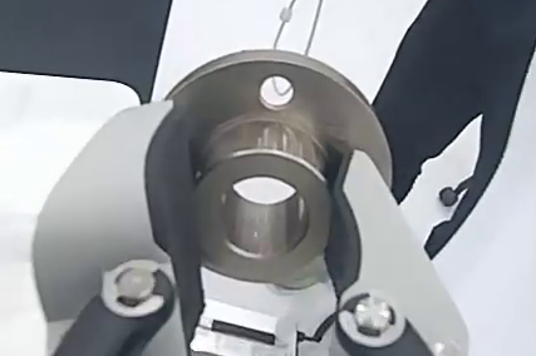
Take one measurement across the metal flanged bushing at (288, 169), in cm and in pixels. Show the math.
Real size ≈ 5.1 cm
Opposite edges: (265, 51), (310, 280)
Apparent size = √((310 - 265)² + (280 - 51)²) = 233 px
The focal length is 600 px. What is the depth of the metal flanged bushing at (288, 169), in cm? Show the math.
Depth = focal length · real size / apparent size = 600 · 5.1 / 233 = 13.1 cm
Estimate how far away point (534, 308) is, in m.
0.305
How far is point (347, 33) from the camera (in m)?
2.675
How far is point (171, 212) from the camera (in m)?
0.108
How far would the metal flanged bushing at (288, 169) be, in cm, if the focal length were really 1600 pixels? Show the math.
Depth = focal length · real size / apparent size = 1600 · 5.1 / 233 = 35.0 cm
